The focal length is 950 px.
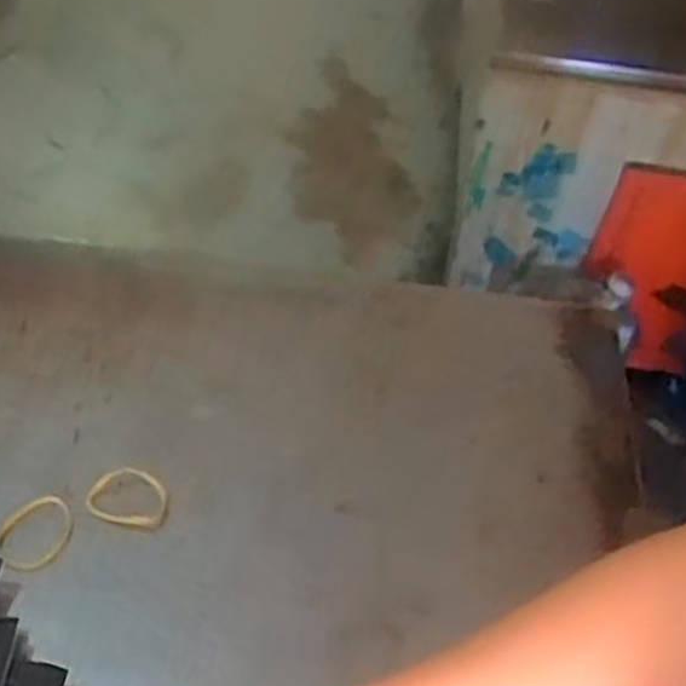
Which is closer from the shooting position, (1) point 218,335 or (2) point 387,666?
(2) point 387,666

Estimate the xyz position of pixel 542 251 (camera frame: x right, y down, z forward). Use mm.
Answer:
(312, -139, 1562)

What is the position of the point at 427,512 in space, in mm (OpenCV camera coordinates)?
(53, 110, 605)

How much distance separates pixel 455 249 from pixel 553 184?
0.210 meters

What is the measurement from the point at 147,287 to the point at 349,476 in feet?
0.715

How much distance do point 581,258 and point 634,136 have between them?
239 mm

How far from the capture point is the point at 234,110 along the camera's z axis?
2.002 m

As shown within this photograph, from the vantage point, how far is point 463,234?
1.570 metres

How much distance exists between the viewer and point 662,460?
161.8 centimetres

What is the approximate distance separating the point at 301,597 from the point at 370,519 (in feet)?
0.236

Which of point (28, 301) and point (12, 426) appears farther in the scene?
point (28, 301)

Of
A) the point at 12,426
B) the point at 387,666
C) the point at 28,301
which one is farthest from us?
the point at 28,301

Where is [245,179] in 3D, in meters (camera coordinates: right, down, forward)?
(-0.202, -0.321, 1.937)

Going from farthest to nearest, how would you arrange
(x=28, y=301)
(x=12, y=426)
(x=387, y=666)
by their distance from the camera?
(x=28, y=301), (x=12, y=426), (x=387, y=666)

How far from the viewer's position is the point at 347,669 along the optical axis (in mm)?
527

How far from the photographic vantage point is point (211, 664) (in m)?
0.522

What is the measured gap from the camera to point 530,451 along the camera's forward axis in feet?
2.104

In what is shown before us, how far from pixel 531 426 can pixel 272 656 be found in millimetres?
243

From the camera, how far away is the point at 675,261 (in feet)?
4.899

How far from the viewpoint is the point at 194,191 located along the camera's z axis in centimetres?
193.5

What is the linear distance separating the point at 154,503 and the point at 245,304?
18.8 cm

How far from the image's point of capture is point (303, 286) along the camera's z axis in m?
0.742
